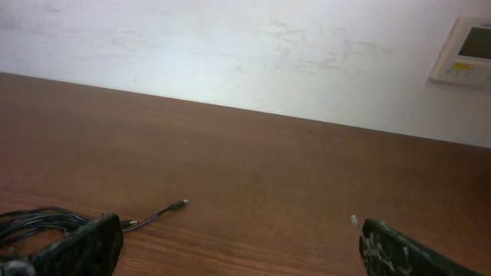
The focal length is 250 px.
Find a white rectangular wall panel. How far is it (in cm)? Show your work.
Location: (469, 52)
Edges: (460, 83), (464, 17)
Span in the image = √((464 − 460)² + (83 − 17)²) = 66 px
Actual span ≈ 13.6 cm
Distance from the camera = focal length × actual span ÷ span in the image = 250 × 13.6 ÷ 66 = 51.5 cm
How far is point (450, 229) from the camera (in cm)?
34.5
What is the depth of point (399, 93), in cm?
56.9
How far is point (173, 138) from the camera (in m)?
0.473
